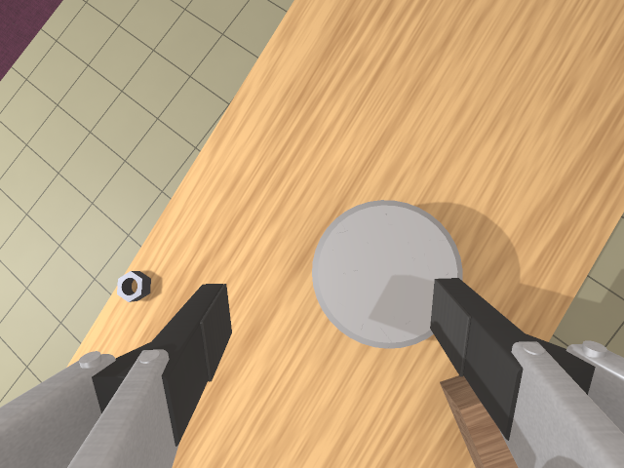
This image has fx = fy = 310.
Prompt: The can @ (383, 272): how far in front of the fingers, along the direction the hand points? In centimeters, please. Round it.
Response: 5cm.

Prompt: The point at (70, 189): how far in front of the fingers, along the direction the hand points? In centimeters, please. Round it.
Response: 14cm.

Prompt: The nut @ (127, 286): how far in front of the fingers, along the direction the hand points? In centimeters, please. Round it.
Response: 10cm.

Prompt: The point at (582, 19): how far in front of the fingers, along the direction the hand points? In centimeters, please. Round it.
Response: 13cm.

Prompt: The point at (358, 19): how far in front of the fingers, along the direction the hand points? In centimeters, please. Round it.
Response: 16cm.

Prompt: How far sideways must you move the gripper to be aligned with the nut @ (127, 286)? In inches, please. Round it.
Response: Left 6in.

